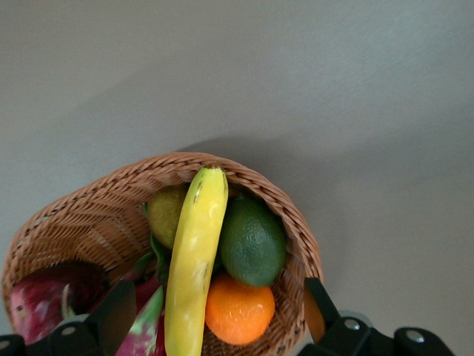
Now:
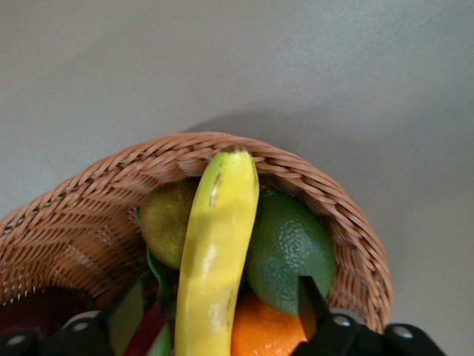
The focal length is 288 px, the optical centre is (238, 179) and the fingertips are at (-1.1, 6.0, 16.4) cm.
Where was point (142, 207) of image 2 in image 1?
[149, 202]
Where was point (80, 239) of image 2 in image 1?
[100, 224]
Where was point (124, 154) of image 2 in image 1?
[140, 164]
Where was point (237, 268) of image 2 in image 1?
[211, 247]
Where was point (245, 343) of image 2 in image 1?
[216, 304]
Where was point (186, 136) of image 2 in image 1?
[183, 154]
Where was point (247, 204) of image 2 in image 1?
[219, 203]
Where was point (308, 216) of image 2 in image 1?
[266, 215]
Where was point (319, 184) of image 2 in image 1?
[272, 193]
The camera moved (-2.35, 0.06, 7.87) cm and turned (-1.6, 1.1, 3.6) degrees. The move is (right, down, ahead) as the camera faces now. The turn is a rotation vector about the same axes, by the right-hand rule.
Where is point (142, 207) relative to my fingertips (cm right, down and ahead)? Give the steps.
In image 1: (149, 202)
Lens distortion: small
With the camera's turn undone = (149, 202) rotated by (1.6, -1.1, -3.6) degrees = (144, 200)
Disparity in y = 200 - 207 = -7 px, too small to triangulate
Estimated depth ≈ 21.0 cm
Right of the camera = (x - centre x) × depth / focal length = (142 - 238) × 21.0 / 288 = -7.0 cm
Down from the camera = (y - centre y) × depth / focal length = (207 - 179) × 21.0 / 288 = 2.0 cm
From the fingertips = (right, down, depth) - fingertips = (-7.0, 2.0, 21.0) - (-1.1, 6.0, 16.4) = (-5.9, -4.0, 4.6) cm
Between the fingers? no
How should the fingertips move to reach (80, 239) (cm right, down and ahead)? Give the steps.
In image 1: (100, 224)
Lens distortion: small
With the camera's turn undone = (100, 224) rotated by (1.6, -1.1, -3.6) degrees = (97, 225)
Disparity in x = 97 - 80 = 17 px
Pixels from centre = 97 - 238 = -141 px
Depth = (focal length × move right - pixels from centre × move ahead) / disparity = (288 × (-2.35) - (-141) × 7.87) / 17 = (-676.8 - (-1109.67)) / 17 = 432.87 / 17 = 25.5 cm
Right of the camera ≈ -14.2 cm
Down from the camera ≈ 5.4 cm
From the fingertips = (right, down, depth) - fingertips = (-14.2, 5.4, 25.5) - (-1.1, 6.0, 16.4) = (-13.1, -0.6, 9.1) cm
Between the fingers? no
